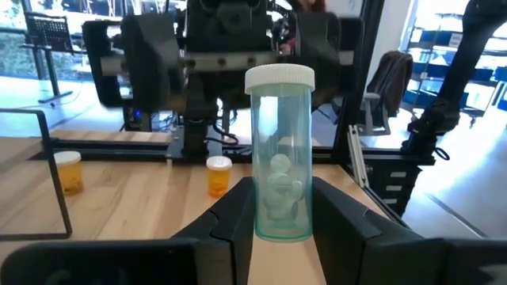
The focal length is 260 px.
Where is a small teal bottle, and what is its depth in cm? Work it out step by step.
Pixel: (279, 83)
Edge pixels: (279, 64), (279, 241)
Size in pixels = 241 - 64 = 177 px
Physical size ≈ 6.5 cm
Distance = focal length * physical size / size in pixels = 260 * 6.5 / 177 = 9.5 cm
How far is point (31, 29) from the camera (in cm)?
321.2
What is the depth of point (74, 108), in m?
3.328
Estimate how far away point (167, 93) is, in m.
0.151
